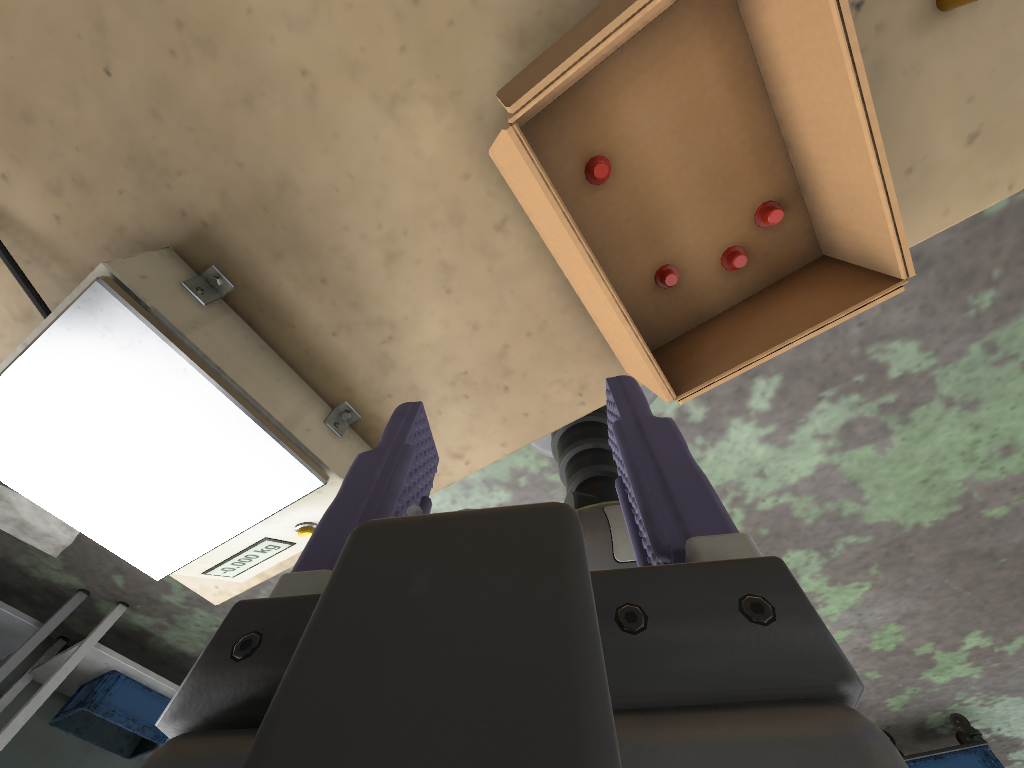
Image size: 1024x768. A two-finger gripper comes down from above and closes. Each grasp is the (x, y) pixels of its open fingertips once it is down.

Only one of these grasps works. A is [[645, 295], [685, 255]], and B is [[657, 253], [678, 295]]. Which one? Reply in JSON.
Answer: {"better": "B", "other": "blocked"}

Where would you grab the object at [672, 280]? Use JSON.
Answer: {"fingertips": [[652, 254], [679, 296]]}

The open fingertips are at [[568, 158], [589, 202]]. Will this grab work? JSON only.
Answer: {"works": false, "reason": "misses"}

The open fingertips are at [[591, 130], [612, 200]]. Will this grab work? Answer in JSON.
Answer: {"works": true}

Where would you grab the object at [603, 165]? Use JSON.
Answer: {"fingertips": [[588, 138], [612, 193]]}

